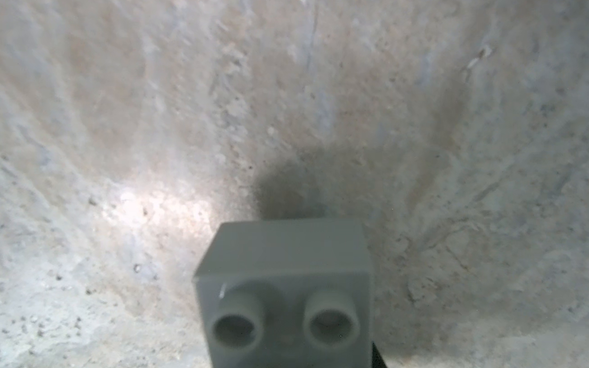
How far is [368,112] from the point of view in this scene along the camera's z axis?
72mm

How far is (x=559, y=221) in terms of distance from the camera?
0.080m

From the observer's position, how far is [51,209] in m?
0.082

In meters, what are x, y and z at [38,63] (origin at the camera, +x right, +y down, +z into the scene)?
(-0.057, -0.025, 0.070)

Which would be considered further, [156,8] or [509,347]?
[509,347]

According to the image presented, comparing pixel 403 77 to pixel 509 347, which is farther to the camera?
pixel 509 347

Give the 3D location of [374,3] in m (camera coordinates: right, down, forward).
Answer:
(0.017, -0.036, 0.064)

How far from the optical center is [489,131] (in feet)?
0.238

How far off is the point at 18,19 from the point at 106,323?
0.078 m

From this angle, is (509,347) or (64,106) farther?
(509,347)

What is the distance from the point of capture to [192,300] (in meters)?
0.091

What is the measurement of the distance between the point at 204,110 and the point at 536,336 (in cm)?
11.7

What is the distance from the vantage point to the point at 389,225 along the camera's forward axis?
82 mm

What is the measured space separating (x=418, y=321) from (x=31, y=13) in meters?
0.122

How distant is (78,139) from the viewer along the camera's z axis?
0.248 ft

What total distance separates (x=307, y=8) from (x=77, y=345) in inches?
4.48

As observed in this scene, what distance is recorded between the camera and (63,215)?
8.3cm
